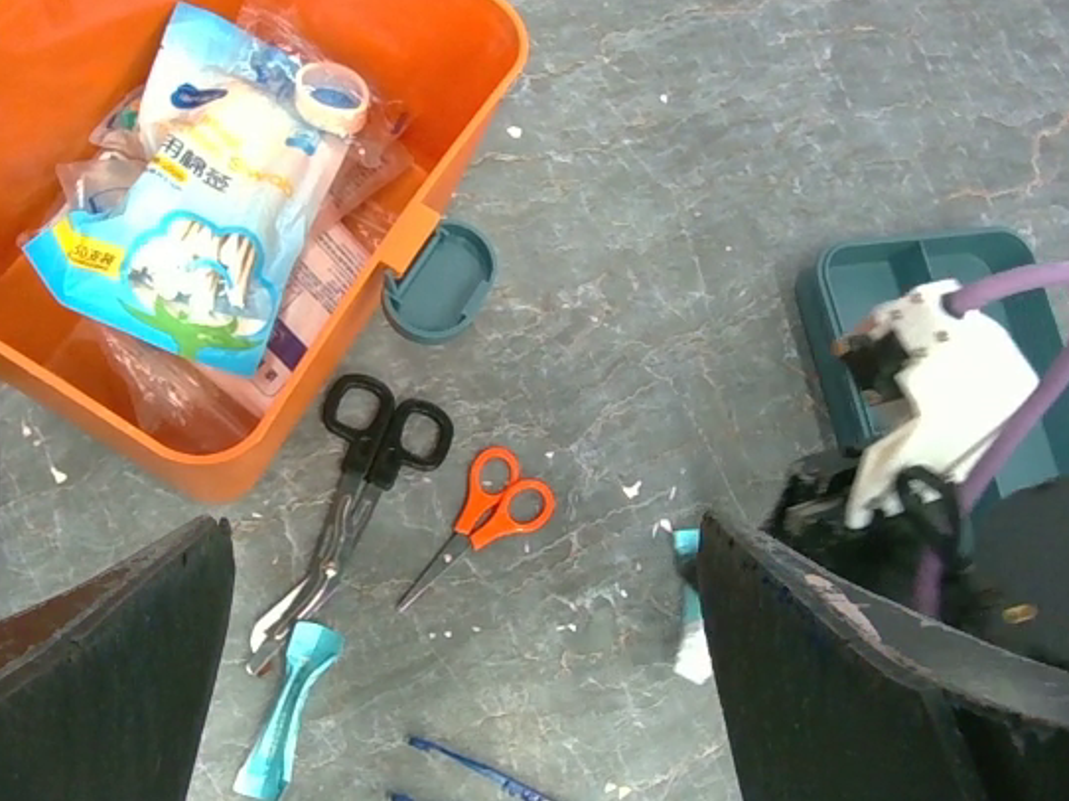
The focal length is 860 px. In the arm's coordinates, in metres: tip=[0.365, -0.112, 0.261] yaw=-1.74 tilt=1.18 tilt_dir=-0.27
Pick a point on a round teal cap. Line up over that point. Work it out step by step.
Round teal cap: at (442, 281)
Going straight down, the gripper lands at: (336, 621)
Error right in the picture ≈ 0.026 m
Error up in the picture ≈ 0.116 m
Picture right, in the arm's axes = (cos(yaw), sin(yaw)) = (cos(-1.74), sin(-1.74)) = (-0.168, -0.986)
Picture up, in the arm's axes = (-sin(yaw), cos(yaw)) = (0.986, -0.168)
Move = error right · picture right + error up · picture up = 0.026 · (-0.168, -0.986) + 0.116 · (0.986, -0.168) = (0.110, -0.045) m
Goal = tip + move = (0.365, -0.112) + (0.110, -0.045) = (0.475, -0.157) m
Length of the move = √(0.110² + (-0.045)²) = 0.119 m
Lined up to begin with (within 0.02 m)? 0.119 ≥ 0.02, so no
